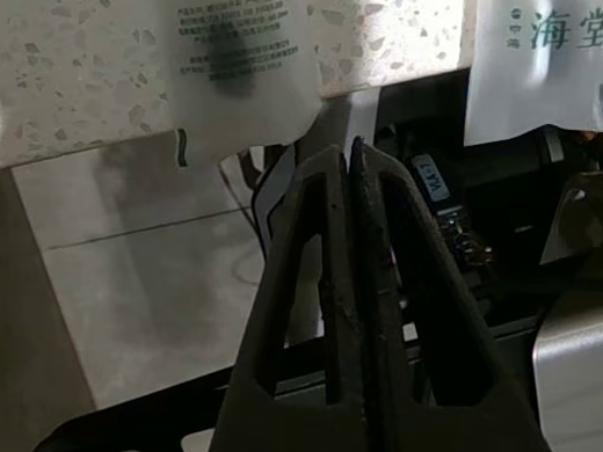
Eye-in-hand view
**Question:** How far back from the lens is pixel x=22, y=400?
**Answer:** 973 mm.

**Question:** Pixel x=295, y=102 vs pixel x=183, y=223: is the first one farther from the camera? Write 1 for yes and 0 for no.
**Answer:** 0

**Question:** If I drew a straight line from pixel x=89, y=8 to pixel x=462, y=2, how long would it be?
**Answer:** 90 mm.

**Question:** Say the depth of pixel x=524, y=48.
**Answer:** 177 mm.

**Question:** I'd like to know the distance between pixel x=524, y=48 and pixel x=295, y=102.
**Answer:** 55 mm.

**Question:** Of pixel x=462, y=2 and pixel x=601, y=371, is the latter farther from the camera? Write 1 for yes and 0 for no.
**Answer:** 1

**Question:** How far away from the viewer does pixel x=89, y=8 sit?
**Answer:** 175 mm.

**Question:** How far is pixel x=183, y=223 from pixel x=22, y=400?
**Answer:** 368 mm.

